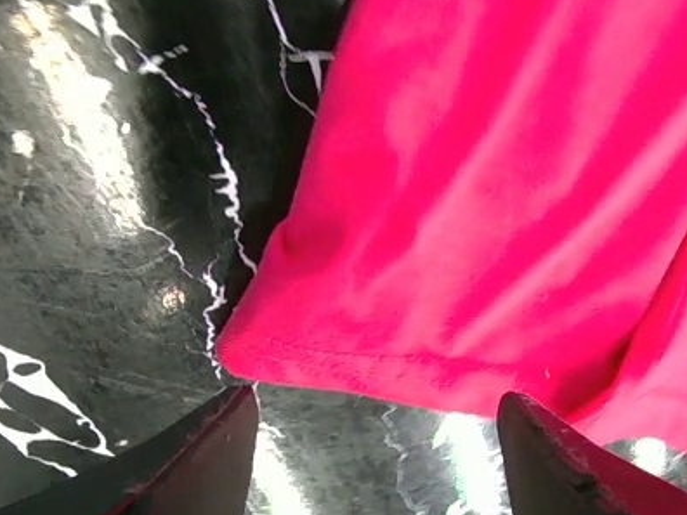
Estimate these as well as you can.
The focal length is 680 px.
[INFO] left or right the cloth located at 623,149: right
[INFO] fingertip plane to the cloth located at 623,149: 70 millimetres
